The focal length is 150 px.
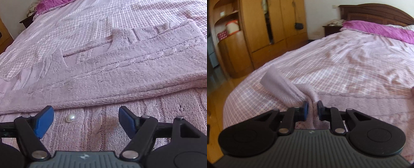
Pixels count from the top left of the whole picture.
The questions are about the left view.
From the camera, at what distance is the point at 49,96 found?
0.258 m

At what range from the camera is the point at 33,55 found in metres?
0.490

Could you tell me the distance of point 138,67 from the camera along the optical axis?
23.8 centimetres

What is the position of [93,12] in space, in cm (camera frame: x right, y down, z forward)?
(-3.8, -30.5, 61.1)

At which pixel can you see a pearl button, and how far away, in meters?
[70, 118], 0.203 meters

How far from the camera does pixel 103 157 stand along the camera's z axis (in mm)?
59

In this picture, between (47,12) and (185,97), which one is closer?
(185,97)

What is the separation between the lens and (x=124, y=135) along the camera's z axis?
0.165 m

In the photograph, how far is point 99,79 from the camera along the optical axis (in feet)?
0.816

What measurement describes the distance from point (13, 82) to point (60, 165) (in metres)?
0.389

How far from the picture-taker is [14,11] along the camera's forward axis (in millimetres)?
2054

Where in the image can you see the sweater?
(127, 71)

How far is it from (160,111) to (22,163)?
157 mm

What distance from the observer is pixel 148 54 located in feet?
0.826

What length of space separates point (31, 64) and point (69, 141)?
0.353 m

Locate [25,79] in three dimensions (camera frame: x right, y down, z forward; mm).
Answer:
(-197, -10, 359)

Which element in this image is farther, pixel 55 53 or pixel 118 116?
pixel 55 53

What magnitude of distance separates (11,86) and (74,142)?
0.919 feet

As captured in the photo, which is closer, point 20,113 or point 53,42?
point 20,113
